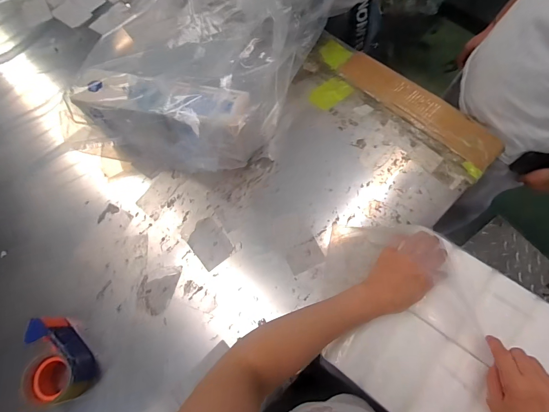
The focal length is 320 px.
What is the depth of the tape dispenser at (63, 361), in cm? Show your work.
Edge pixels: (59, 317), (59, 403)
True size ≈ 15.4 cm
Size in pixels = 403 - 317 = 86 px
Depth = focal length * true size / size in pixels = 320 * 15.4 / 86 = 57.3 cm
